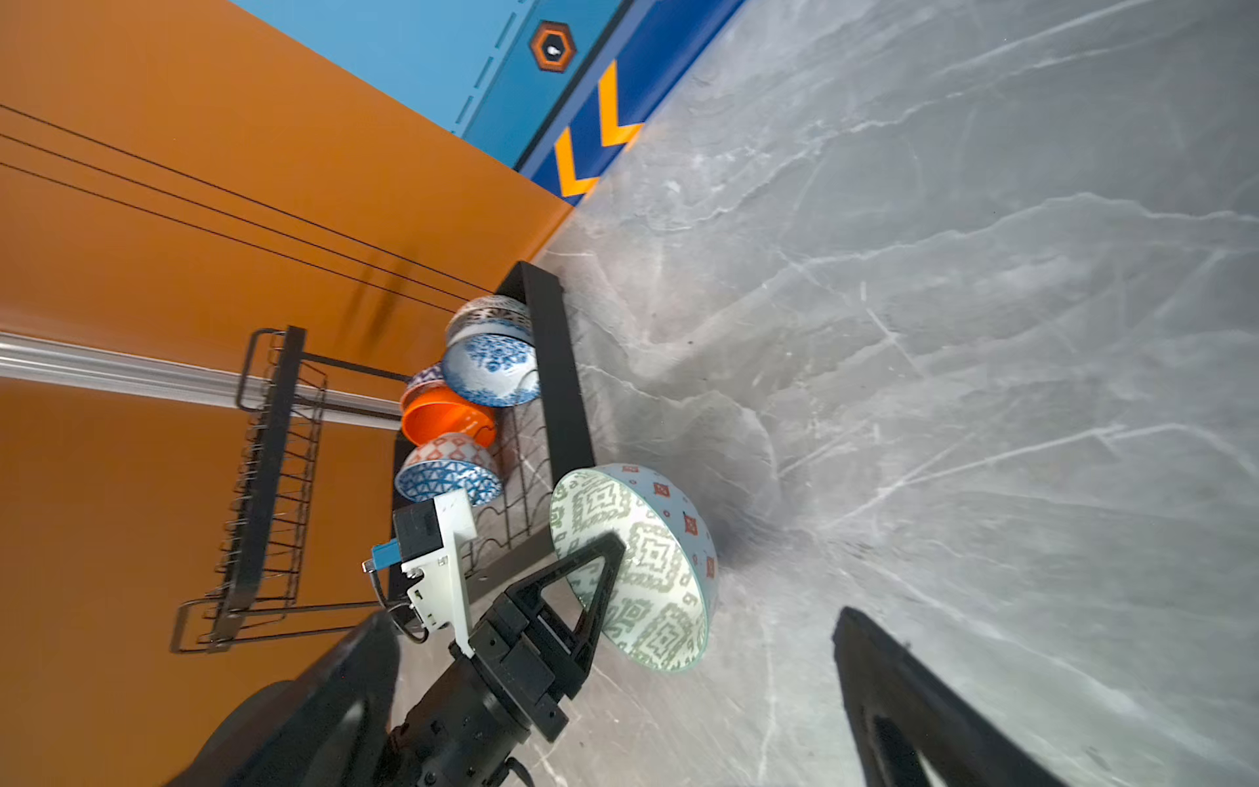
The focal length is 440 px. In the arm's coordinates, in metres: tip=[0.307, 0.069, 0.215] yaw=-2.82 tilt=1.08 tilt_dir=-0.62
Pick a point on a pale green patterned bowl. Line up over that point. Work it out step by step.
Pale green patterned bowl: pixel (597, 498)
Where the gripper would land: (910, 574)
Offset right in the image ~ -0.145 m
Offset up in the image ~ 0.042 m
Image right, in the arm's axes = (cos(yaw), sin(yaw)) = (cos(-2.82), sin(-2.82)) = (-0.949, -0.316)
Image up, in the arm's axes = (-sin(yaw), cos(yaw)) = (0.316, -0.949)
Move = offset right * image right + offset up * image up = -0.145 * (-0.949, -0.316) + 0.042 * (0.316, -0.949) = (0.151, 0.006) m
New position = tip + move = (0.307, 0.069) + (0.151, 0.006) = (0.458, 0.075) m
Distance to move = sqrt(0.151**2 + 0.006**2) = 0.151 m
Lined up to begin with (within 0.02 m)? 0.151 >= 0.02, so no
